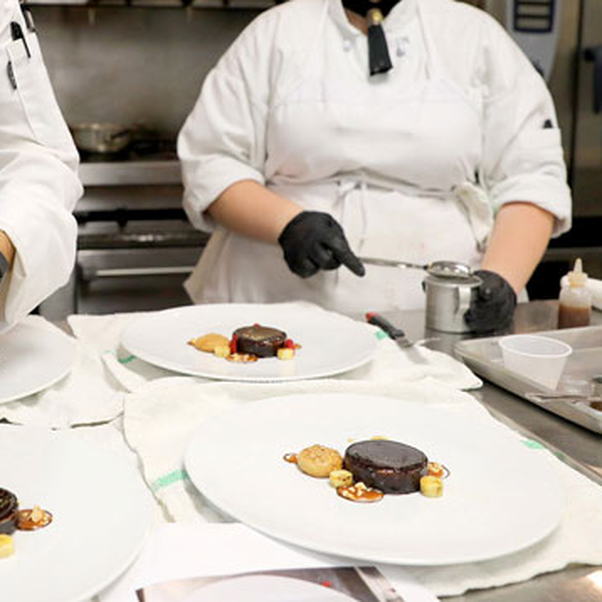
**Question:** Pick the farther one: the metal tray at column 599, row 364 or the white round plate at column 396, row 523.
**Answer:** metal tray

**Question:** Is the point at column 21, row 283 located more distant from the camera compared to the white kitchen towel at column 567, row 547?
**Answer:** yes

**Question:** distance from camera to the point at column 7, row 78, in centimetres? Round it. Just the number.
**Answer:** 124

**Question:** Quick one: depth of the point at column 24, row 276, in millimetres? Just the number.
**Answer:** 1124

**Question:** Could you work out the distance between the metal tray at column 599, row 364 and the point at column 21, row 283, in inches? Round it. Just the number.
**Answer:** 24

